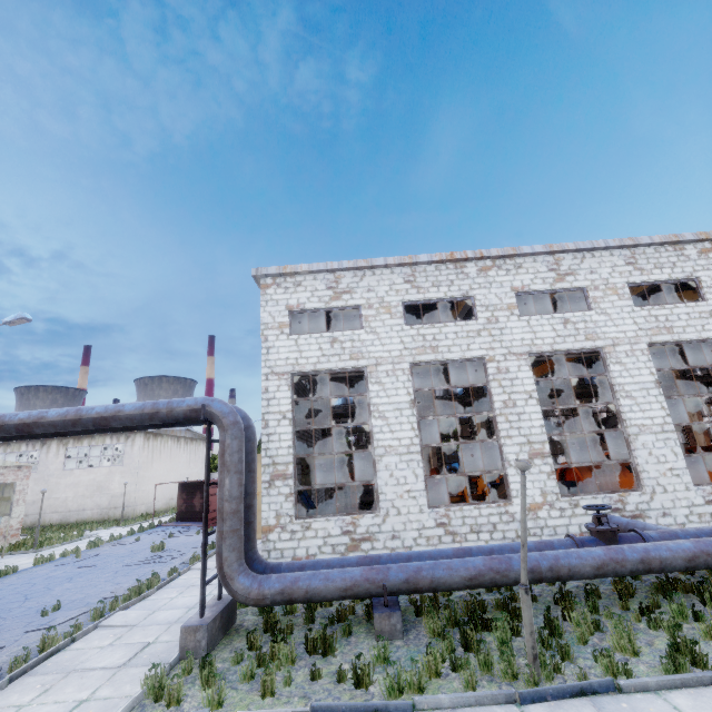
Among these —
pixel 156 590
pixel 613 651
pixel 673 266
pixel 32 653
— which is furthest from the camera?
pixel 673 266

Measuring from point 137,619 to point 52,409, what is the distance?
19.3ft

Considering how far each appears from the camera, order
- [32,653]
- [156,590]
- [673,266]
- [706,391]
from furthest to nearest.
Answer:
1. [706,391]
2. [673,266]
3. [156,590]
4. [32,653]

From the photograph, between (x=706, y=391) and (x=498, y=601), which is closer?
(x=498, y=601)

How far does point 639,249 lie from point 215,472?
2650 inches

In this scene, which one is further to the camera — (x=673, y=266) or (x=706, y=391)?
(x=706, y=391)

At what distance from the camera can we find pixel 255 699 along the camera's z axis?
5.72 meters

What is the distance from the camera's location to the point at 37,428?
862cm

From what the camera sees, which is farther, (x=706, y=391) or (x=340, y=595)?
(x=706, y=391)

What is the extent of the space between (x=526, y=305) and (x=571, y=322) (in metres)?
6.93

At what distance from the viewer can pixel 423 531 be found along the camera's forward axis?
38.7 ft

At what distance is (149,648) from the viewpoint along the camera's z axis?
776 cm

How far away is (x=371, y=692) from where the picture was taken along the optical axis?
18.5 ft

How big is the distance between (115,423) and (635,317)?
58.1 feet

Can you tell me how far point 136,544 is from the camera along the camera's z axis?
20375 mm

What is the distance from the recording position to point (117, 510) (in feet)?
105

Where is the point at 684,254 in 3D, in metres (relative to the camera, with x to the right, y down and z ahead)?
(13.39, -4.15, 14.50)

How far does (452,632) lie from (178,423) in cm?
803

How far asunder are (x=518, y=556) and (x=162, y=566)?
14207mm

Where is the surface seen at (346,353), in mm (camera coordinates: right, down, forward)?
(-361, -106, 13586)

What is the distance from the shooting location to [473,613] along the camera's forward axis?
7309 mm

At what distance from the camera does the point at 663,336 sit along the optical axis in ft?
44.4

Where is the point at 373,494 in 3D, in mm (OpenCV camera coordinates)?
(1160, 9319, 23953)
